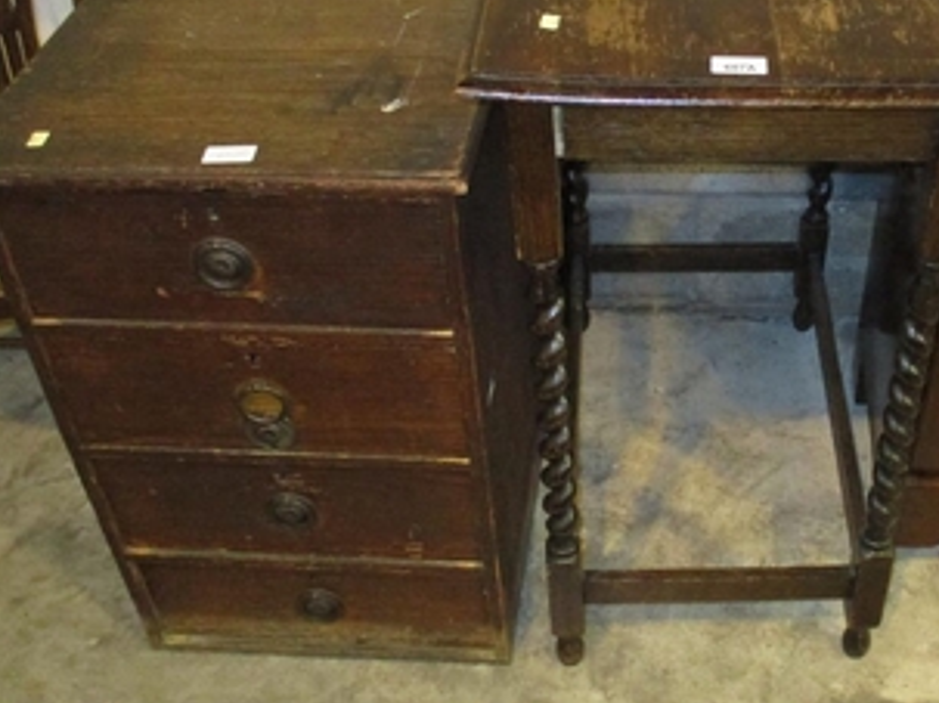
The longest side of the drawer front at x=233, y=258 is approximately 1.3 feet.
From where the picture was taken, the drawer front at x=233, y=258 is about 4.7 feet away.
